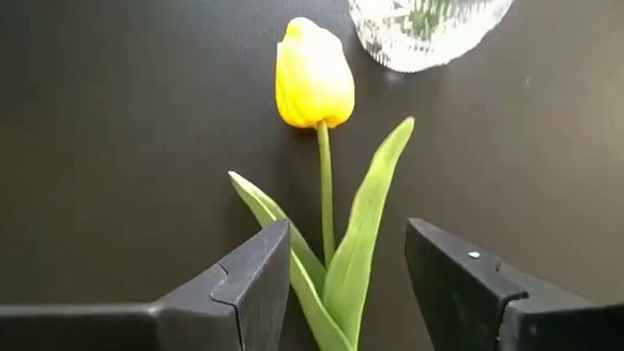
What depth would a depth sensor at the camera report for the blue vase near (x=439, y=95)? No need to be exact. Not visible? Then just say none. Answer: none
Does the spot at (x=415, y=60) lie beyond 40 centimetres of the camera? Answer: no
Check whether the distance from the camera to the yellow tulip near (x=314, y=75) exceeds 7 centimetres. Not visible? Then just say none. Answer: yes
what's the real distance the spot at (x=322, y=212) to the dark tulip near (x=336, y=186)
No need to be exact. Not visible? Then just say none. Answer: none
Which would the camera see as farther away: the spot at (x=110, y=191) or the spot at (x=483, y=118)? Answer: the spot at (x=483, y=118)
What's the z-distance of the tabletop near (x=101, y=109) from the camera? No need to be exact. Not visible? Then just say none. Answer: 17 centimetres
